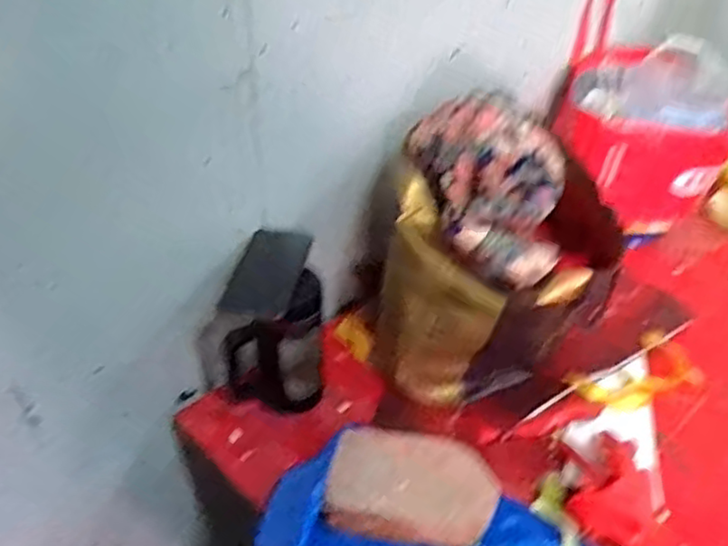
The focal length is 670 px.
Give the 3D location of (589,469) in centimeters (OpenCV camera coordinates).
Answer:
(26.1, 22.8, 77.9)

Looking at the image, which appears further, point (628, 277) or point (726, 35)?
point (726, 35)

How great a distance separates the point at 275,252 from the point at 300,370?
0.15 m

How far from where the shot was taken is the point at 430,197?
32.63 inches

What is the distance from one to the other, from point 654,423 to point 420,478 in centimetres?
32.9

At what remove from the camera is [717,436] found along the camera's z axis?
2.794 feet

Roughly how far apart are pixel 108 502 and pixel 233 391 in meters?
0.22

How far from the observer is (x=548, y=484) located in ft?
2.57

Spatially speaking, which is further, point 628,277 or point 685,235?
point 685,235

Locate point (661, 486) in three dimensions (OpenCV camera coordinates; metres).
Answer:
(0.348, 0.250, 0.786)

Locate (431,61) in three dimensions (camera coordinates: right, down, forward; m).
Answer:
(0.095, -0.298, 0.946)

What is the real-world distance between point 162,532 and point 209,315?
0.36m

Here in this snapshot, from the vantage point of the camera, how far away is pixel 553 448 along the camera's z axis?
82.7 centimetres

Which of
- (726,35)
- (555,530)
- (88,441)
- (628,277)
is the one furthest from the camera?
(726,35)

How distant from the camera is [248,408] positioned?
866 millimetres

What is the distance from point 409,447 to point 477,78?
0.58 meters

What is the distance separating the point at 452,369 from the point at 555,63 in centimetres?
63.5

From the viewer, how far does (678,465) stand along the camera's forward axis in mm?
810

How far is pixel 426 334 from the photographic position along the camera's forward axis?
2.649ft

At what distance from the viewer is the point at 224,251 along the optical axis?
0.88 m

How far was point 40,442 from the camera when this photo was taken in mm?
770

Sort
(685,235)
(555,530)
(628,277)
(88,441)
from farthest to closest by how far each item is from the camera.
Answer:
(685,235)
(628,277)
(88,441)
(555,530)

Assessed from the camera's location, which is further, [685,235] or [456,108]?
[685,235]
